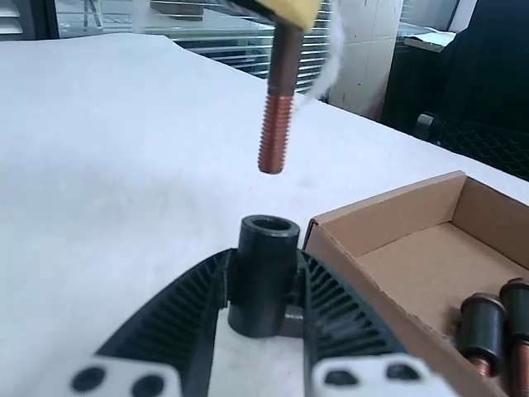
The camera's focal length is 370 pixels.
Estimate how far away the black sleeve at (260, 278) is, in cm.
12.4
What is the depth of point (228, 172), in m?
0.34
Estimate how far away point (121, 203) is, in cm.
27.4
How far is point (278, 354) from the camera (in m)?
0.19
